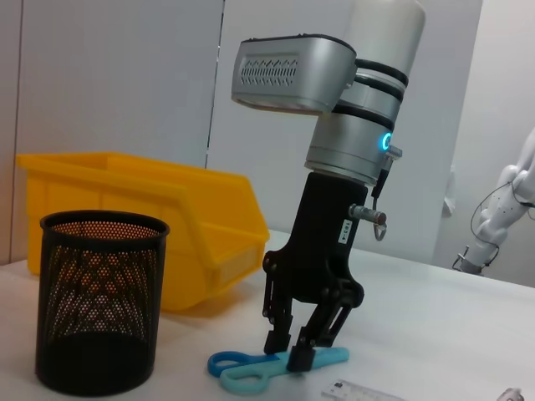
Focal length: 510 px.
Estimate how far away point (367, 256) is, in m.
0.763
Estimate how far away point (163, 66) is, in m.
0.733
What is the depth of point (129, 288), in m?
0.325
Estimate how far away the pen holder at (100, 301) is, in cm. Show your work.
Physical size: about 7.6 cm
Edges: (39, 301), (160, 305)
Size in pixels = sqrt((160 - 39)^2 + (305 - 301)^2) = 121 px
Distance from the camera = focal length * physical size / size in pixels = 510 * 7.6 / 121 = 32.0 cm
